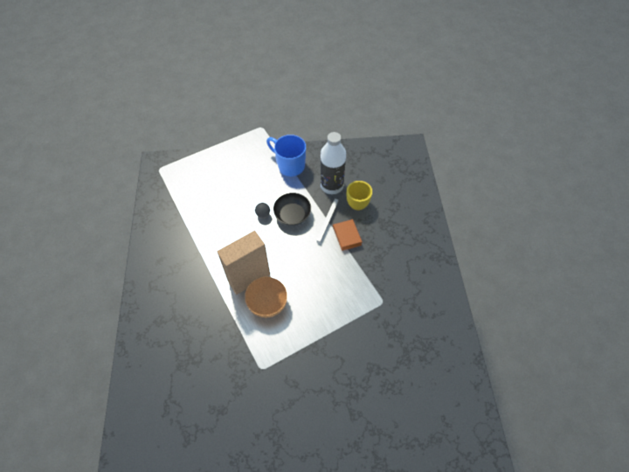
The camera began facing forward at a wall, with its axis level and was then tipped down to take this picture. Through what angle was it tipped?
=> about 59 deg
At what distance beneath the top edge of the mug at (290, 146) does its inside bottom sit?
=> about 71 mm
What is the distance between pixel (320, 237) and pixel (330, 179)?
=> about 145 mm
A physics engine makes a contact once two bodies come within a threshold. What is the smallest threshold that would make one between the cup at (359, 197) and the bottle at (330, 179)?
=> about 27 mm
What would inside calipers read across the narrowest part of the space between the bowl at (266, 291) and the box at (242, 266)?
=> about 10 mm
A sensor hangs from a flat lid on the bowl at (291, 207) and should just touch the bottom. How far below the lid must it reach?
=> about 25 mm
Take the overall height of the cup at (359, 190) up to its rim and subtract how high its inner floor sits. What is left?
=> about 49 mm
